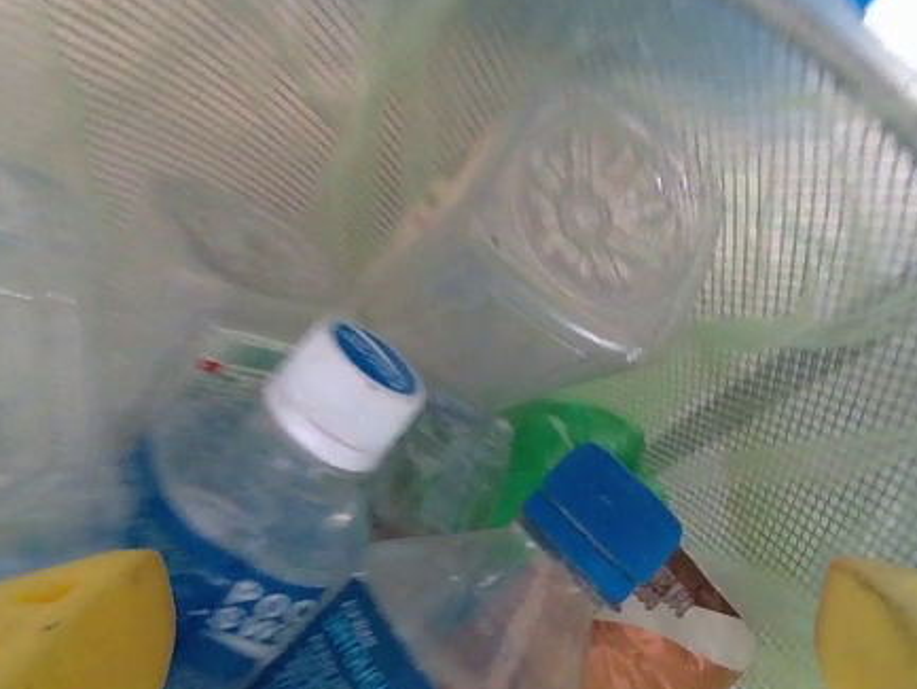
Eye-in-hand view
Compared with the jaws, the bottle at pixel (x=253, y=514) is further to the left in the image.
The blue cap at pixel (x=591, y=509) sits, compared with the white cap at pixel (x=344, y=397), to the right in the photo.
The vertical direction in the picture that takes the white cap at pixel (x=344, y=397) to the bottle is down.
